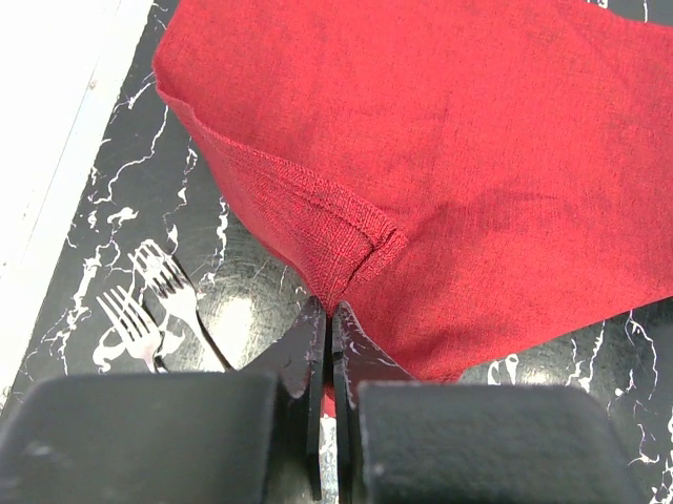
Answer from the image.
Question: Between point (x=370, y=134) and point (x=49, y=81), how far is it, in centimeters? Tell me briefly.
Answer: The vector from point (x=49, y=81) to point (x=370, y=134) has a length of 26.6 cm.

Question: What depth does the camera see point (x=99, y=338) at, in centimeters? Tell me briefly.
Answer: Along the camera's viewing axis, point (x=99, y=338) is 31.5 cm out.

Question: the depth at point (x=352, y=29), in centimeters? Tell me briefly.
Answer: Measured from the camera, point (x=352, y=29) is 34.4 cm away.

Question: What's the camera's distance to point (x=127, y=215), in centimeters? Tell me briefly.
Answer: Point (x=127, y=215) has a depth from the camera of 32.7 cm.

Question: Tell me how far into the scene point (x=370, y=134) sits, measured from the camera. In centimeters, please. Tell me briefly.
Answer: The camera is separated from point (x=370, y=134) by 33.3 cm.

